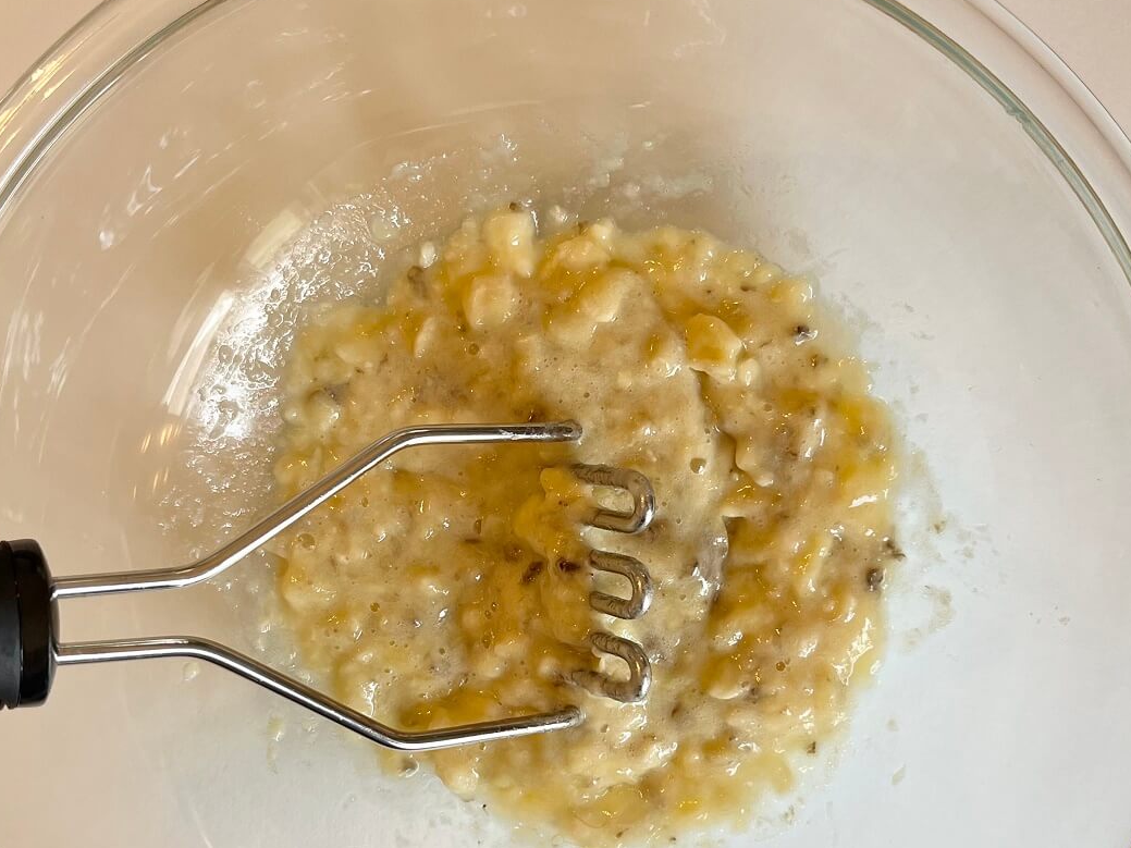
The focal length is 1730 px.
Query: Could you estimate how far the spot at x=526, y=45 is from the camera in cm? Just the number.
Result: 42.9
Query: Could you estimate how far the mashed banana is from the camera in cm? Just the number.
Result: 42.5
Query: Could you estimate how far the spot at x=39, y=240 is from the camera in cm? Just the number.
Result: 42.3
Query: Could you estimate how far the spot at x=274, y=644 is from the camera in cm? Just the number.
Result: 44.9
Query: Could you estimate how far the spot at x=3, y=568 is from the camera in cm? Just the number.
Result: 34.1
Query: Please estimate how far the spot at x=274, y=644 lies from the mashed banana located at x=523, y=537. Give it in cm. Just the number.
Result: 7.5
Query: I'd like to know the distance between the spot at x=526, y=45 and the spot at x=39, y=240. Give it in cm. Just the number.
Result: 12.9
